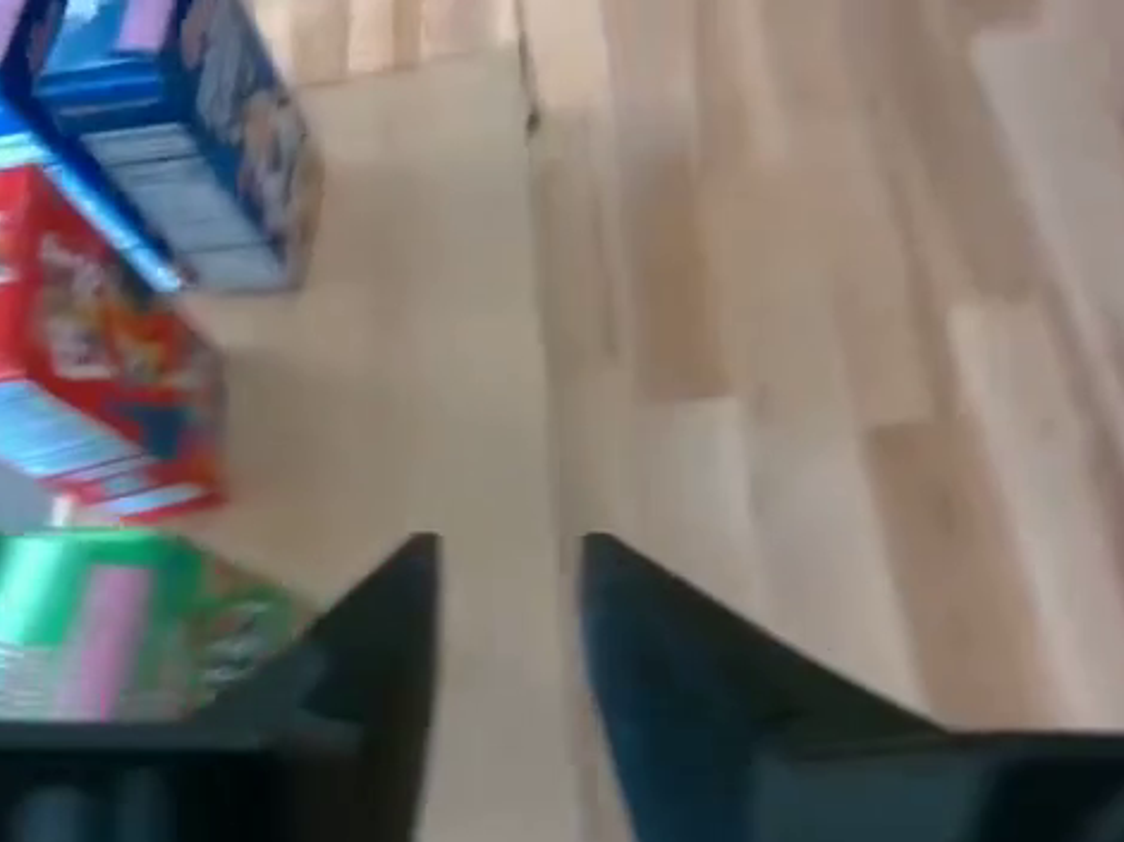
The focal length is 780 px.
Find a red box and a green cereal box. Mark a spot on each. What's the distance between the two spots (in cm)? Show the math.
Red box: pixel (49, 367), depth ≈ 21.1 cm
Green cereal box: pixel (123, 623), depth ≈ 15.8 cm
Difference in the image plane ≈ 7.2 cm
Depth difference = 21.1 - 15.8 = 5.3 cm
Distance = √(difference in the image plane² + depth difference²) = √(7.2² + 5.3²) = 8.9 cm
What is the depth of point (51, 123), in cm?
26.2
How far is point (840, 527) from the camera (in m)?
0.293
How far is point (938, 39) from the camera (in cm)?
36.7
